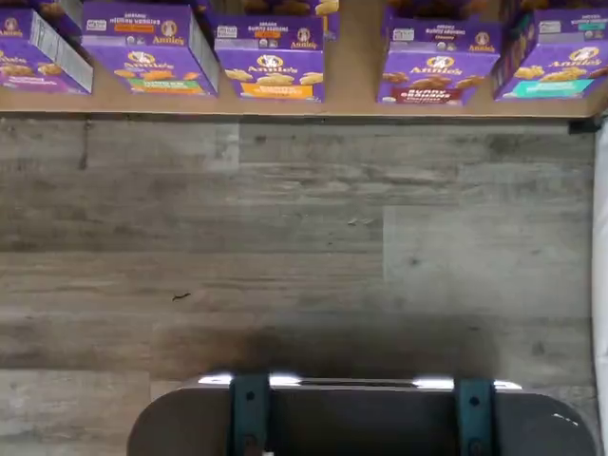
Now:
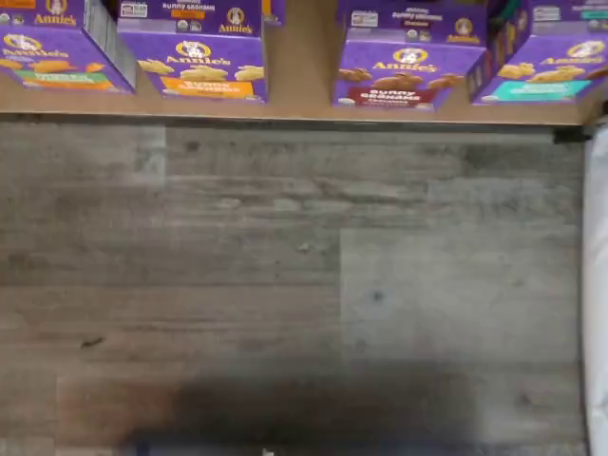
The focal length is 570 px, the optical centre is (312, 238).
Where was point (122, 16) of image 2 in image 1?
[218, 37]
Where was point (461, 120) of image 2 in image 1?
[485, 113]
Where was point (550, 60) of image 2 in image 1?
[556, 63]
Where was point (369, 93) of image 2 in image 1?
[407, 93]
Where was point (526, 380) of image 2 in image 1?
[542, 334]
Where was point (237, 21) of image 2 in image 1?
[305, 38]
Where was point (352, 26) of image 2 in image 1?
[394, 40]
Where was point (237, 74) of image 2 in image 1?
[301, 79]
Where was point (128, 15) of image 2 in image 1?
[223, 36]
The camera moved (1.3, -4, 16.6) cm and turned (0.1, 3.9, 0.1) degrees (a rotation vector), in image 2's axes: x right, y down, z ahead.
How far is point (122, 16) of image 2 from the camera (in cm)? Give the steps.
In image 1: (218, 37)
Lens distortion: small
Without the rotation = (218, 37) rotated by (-0.1, -3.9, -0.1) degrees = (177, 36)
Disparity in x = 177 - 122 = 55 px
Pixels from centre = 177 - 312 = -135 px
Depth = (focal length * move right - pixels from centre * move ahead) / disparity = (570 * 1.3 - (-135) * 16.6) / 55 = (741 - (-2241)) / 55 = 2982 / 55 = 54.2 cm
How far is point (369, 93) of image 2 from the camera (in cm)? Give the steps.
In image 1: (407, 93)
Lens distortion: small
Without the rotation = (407, 93) rotated by (-0.1, -3.9, -0.1) degrees = (367, 95)
Disparity in x = 367 - 369 = -2 px, too small to triangulate
Depth by eye ≈ 70.0 cm
